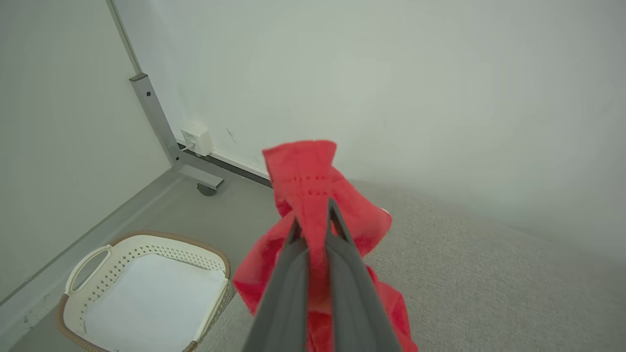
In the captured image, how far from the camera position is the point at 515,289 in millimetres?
237

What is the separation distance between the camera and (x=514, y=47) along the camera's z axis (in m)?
0.314

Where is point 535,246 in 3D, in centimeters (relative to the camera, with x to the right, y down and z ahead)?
(27.2, 9.3, 28.0)

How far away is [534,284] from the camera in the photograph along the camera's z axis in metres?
0.241

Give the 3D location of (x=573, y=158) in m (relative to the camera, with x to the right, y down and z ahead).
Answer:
(0.409, -0.019, 0.353)

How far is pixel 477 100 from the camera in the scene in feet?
1.231

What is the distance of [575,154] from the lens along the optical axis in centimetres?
34.9

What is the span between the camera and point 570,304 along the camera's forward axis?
0.735 ft

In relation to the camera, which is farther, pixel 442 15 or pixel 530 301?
pixel 442 15

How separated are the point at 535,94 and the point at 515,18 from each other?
0.370 feet

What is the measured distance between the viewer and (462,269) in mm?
253

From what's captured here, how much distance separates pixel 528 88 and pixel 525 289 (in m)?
0.276

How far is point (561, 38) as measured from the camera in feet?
0.932

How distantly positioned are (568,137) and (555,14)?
17.9 cm

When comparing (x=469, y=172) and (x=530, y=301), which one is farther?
(x=469, y=172)

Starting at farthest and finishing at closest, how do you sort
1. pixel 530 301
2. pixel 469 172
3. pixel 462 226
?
1. pixel 469 172
2. pixel 462 226
3. pixel 530 301

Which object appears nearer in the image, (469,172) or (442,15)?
(442,15)

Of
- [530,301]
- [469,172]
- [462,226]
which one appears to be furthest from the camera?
[469,172]

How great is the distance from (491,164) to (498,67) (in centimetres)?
17.1

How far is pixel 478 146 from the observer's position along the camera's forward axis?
0.416 meters

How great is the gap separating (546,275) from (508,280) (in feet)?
0.162

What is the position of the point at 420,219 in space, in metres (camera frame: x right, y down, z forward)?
(0.139, 0.064, 0.306)

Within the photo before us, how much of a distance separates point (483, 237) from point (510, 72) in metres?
0.241
